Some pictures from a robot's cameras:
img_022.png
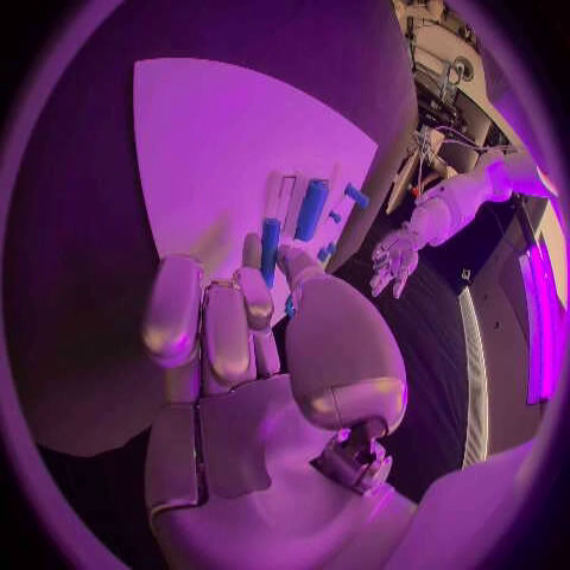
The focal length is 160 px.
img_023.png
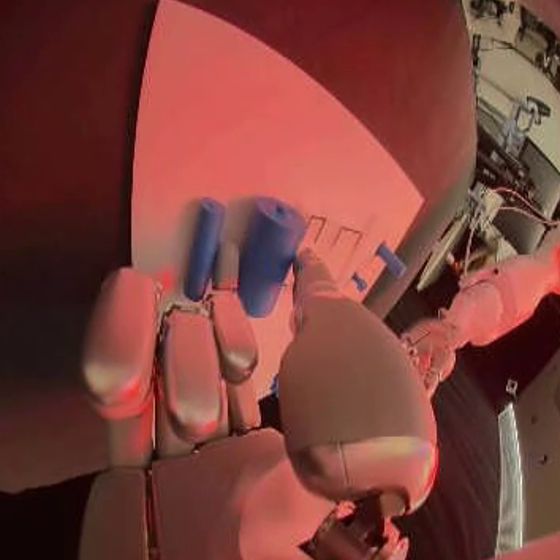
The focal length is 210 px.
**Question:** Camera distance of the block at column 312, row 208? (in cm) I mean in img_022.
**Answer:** 16.9 cm

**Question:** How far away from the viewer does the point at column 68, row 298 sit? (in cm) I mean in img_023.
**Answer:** 8.2 cm

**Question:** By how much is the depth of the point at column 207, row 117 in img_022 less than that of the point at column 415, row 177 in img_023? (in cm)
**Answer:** 17.6 cm

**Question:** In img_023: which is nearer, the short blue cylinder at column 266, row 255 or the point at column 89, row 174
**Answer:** the point at column 89, row 174

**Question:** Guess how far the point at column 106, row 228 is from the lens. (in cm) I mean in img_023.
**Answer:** 8.3 cm

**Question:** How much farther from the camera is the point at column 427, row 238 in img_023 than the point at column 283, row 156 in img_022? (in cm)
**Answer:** 34.7 cm

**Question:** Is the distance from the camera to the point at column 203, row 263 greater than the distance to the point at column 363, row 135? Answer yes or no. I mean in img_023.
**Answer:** no

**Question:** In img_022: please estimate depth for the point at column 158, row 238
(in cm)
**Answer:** 9.4 cm

